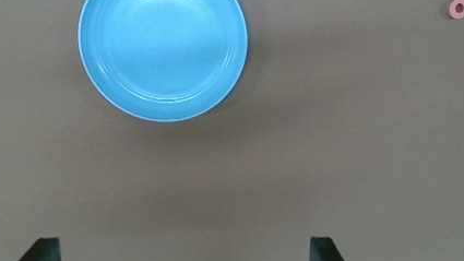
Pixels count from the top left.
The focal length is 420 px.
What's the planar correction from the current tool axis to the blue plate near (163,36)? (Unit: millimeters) 51 left, then 92 up
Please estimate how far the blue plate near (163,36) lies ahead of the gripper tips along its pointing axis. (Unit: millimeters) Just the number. 358
